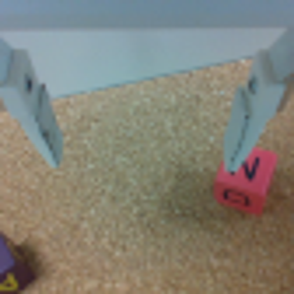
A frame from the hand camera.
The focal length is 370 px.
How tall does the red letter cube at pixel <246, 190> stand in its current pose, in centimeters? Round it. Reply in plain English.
The red letter cube at pixel <246, 190> rises 4 cm from the tabletop.
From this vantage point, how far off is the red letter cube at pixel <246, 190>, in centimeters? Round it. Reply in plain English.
The range from the camera to the red letter cube at pixel <246, 190> is 25 cm.
